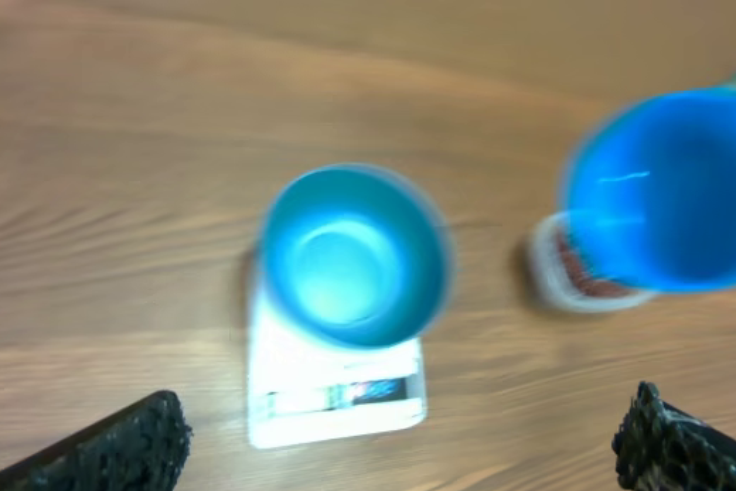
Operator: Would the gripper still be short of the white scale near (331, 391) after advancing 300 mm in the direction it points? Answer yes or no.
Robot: no
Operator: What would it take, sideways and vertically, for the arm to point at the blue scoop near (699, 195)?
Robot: right by 130 mm, then up by 6 mm
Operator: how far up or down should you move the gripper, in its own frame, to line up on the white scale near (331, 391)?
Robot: down by 221 mm
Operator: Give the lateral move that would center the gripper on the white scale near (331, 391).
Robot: left by 74 mm
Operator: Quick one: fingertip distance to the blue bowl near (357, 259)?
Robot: about 365 mm
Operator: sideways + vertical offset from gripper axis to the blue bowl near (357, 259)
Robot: left by 55 mm, then down by 131 mm
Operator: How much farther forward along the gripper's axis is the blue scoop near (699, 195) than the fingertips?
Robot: about 127 mm
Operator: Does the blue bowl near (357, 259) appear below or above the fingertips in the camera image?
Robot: above
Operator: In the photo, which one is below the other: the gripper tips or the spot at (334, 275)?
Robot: the gripper tips
